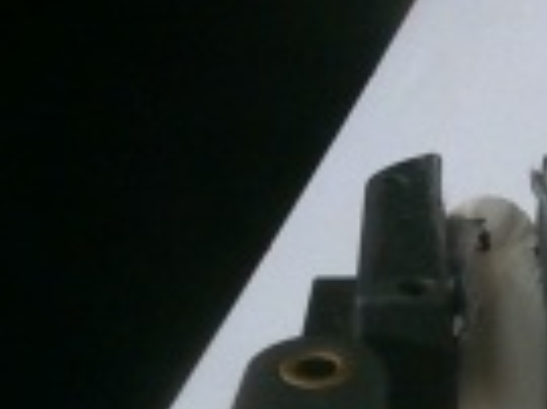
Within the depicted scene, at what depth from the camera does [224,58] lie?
1076mm

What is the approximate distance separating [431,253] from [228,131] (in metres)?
1.016

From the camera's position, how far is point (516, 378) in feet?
0.303

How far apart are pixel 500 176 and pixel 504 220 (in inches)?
11.16

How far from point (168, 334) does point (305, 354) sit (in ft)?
3.530

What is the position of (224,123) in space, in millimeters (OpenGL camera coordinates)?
(-55, 99, -1092)

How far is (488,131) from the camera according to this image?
0.394m

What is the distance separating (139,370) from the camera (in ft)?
3.714

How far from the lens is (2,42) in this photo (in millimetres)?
1014

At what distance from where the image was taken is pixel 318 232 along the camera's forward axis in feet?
1.597

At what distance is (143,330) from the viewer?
112.0 cm

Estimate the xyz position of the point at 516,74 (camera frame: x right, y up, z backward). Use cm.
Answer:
(11.4, 6.1, -39.9)

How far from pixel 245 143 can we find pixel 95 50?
0.206m

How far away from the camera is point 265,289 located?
50.5 cm

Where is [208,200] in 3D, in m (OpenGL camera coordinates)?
(-0.075, 0.005, -1.106)

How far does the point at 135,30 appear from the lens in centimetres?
104.3
